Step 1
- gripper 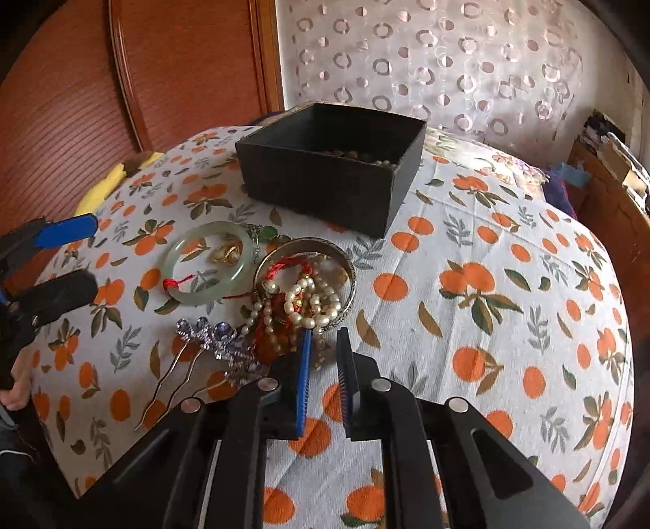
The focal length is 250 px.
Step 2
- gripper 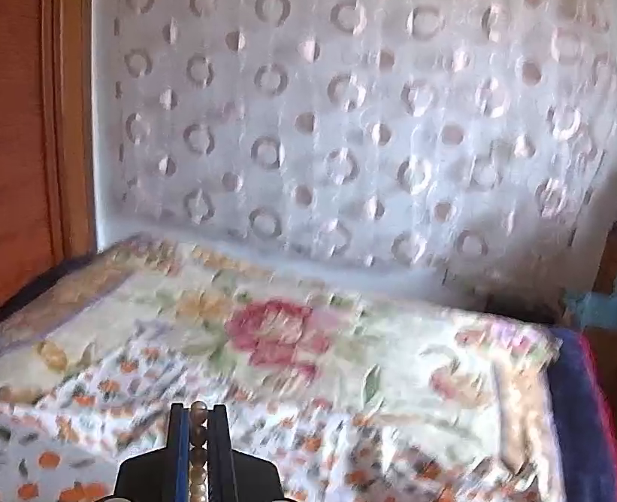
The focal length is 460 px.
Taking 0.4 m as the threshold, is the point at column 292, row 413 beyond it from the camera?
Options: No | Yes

Yes

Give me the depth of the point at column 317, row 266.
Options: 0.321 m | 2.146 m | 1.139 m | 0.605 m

2.146 m

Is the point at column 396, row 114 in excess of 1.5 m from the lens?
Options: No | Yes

Yes

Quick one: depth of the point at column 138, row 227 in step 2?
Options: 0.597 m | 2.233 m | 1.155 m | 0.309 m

2.233 m

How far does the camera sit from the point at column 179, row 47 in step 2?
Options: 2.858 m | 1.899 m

1.899 m

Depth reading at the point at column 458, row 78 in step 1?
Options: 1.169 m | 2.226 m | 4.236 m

1.169 m

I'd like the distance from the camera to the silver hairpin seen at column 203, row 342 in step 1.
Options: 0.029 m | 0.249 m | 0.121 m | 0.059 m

0.121 m

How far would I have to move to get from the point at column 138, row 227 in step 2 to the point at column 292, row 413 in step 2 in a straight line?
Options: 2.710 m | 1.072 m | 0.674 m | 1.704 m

1.704 m

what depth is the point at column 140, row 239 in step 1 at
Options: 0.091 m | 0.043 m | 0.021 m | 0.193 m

0.193 m

